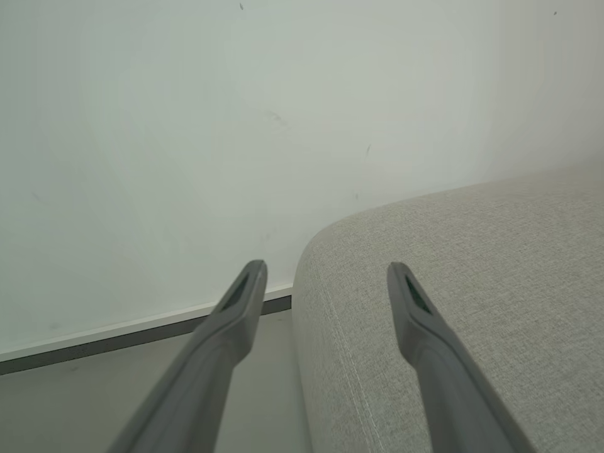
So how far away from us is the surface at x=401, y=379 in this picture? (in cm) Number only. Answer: 18.8
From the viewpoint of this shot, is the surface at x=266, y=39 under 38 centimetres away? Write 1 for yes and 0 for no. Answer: 0
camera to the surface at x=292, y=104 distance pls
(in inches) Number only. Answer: 21.6
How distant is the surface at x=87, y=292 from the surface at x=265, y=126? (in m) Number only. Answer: 0.495
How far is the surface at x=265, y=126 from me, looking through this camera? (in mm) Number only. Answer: 558
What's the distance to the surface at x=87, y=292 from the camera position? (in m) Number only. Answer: 0.652
